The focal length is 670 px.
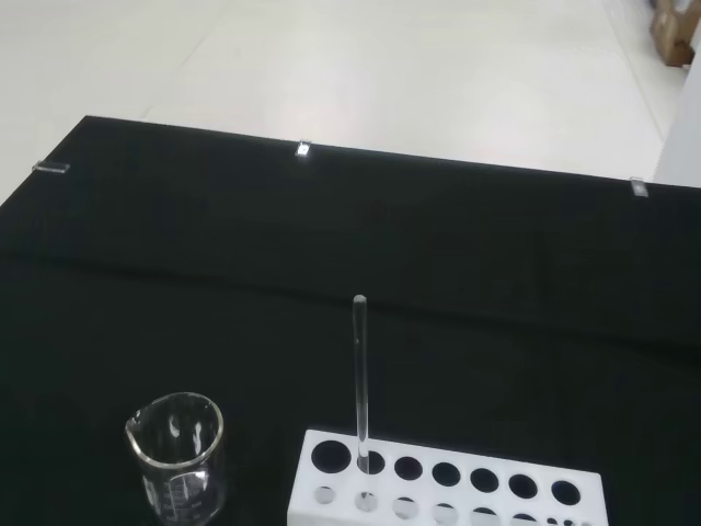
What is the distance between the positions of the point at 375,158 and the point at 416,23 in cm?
225.8

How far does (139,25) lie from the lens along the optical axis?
2804 mm

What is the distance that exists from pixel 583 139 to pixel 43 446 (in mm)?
2136

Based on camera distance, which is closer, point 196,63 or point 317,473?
point 317,473

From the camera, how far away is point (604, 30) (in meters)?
3.119

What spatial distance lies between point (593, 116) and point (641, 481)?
83.10 inches

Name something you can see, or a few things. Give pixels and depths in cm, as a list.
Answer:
- rack (445, 492): 49.0 cm
- rod (359, 377): 45.6 cm

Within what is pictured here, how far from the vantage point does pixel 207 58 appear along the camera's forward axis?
2622mm

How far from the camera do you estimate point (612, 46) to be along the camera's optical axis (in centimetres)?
298.2

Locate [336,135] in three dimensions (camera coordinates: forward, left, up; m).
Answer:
(2.265, 0.058, 0.436)

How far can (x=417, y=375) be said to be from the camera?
2.240ft

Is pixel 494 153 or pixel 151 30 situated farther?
pixel 151 30

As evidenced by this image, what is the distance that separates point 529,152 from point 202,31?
1.471 m

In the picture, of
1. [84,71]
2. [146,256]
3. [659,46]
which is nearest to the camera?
[146,256]

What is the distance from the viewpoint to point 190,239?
0.823m

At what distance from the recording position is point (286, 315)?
0.735 meters

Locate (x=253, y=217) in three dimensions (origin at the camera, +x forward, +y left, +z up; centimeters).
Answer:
(86.5, 13.0, 6.0)

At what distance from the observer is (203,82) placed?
2.472 m
